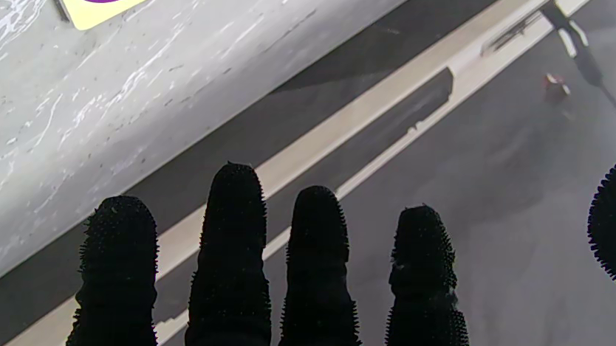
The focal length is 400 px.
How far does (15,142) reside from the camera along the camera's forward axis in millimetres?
231

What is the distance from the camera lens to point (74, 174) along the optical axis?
0.325 metres

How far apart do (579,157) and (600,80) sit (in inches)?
6.71

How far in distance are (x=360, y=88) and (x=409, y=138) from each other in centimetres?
10.4

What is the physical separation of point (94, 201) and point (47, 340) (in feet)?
0.485

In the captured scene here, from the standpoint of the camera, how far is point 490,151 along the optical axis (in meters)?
0.646

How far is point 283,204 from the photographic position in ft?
1.706

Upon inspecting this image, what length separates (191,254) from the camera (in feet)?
1.548

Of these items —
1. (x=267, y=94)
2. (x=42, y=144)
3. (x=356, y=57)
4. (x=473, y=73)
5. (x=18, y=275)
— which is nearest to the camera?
(x=42, y=144)

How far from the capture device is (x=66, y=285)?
1.381 feet

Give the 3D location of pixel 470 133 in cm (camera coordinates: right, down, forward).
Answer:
(25.7, -6.3, 64.1)

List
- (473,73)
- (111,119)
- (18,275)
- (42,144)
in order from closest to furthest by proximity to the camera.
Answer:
(42,144), (111,119), (18,275), (473,73)

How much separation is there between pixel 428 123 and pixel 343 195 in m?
0.186

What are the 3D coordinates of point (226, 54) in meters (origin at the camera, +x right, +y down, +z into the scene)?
(-0.068, -0.098, 0.338)

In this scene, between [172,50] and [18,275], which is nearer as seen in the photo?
[172,50]

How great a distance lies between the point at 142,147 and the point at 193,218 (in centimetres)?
12.5

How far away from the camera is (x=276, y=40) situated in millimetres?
395

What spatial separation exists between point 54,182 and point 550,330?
68.8cm

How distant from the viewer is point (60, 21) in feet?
0.583

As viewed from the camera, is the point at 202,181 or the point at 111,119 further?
the point at 202,181

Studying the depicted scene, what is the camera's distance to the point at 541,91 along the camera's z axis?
2.310ft

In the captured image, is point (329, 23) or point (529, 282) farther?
point (529, 282)

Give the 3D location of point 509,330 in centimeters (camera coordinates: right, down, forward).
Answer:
(29.9, 23.5, 59.0)
